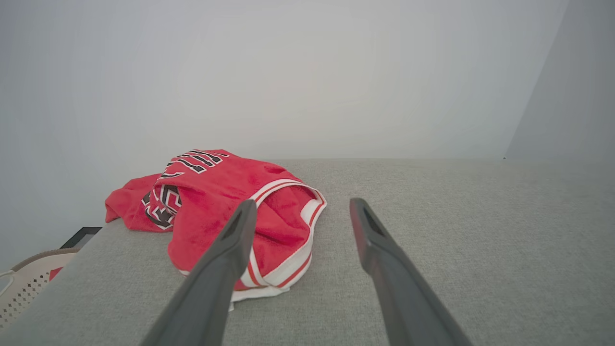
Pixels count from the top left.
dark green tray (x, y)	Dark green tray not found.
the garment seen at (216, 207) distance from the spot at (247, 92)	18.3 inches.
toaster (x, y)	Not in frame.
